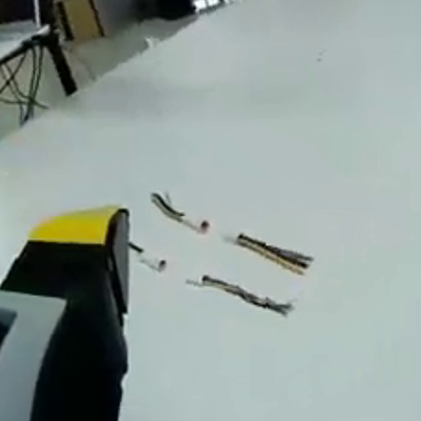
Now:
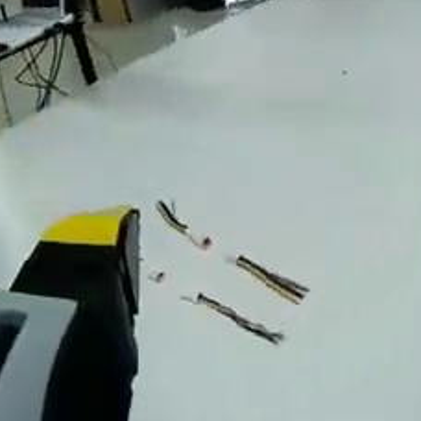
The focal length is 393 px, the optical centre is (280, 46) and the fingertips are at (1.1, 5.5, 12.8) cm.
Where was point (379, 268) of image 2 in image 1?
[378, 234]
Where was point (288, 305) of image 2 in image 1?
[293, 276]
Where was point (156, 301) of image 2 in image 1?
[158, 289]
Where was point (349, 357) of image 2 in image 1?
[360, 321]
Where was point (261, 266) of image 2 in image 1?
[262, 242]
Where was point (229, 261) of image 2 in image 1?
[229, 240]
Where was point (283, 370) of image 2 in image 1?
[290, 341]
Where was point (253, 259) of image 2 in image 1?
[253, 236]
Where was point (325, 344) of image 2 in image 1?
[333, 313]
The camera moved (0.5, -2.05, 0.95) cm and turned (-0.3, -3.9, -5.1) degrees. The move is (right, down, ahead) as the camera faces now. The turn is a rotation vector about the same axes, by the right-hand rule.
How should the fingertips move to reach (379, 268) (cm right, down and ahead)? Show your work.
Same point in image 1: (378, 234)
Lens distortion: too large to triangulate
Depth by eye ≈ 26.2 cm
Right of the camera ≈ 7.6 cm
Down from the camera ≈ 17.2 cm
From the fingertips = (right, down, depth) − fingertips = (7.6, 17.2, 26.2) − (1.1, 5.5, 12.8) = (6.5, 11.7, 13.4) cm
Between the fingers? no
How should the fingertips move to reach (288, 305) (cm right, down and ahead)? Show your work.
Same point in image 1: (293, 276)
Lens distortion: too large to triangulate
Depth by eye ≈ 24.2 cm
Right of the camera ≈ 0.6 cm
Down from the camera ≈ 18.9 cm
From the fingertips = (right, down, depth) − fingertips = (0.6, 18.9, 24.2) − (1.1, 5.5, 12.8) = (-0.5, 13.4, 11.4) cm
Between the fingers? no
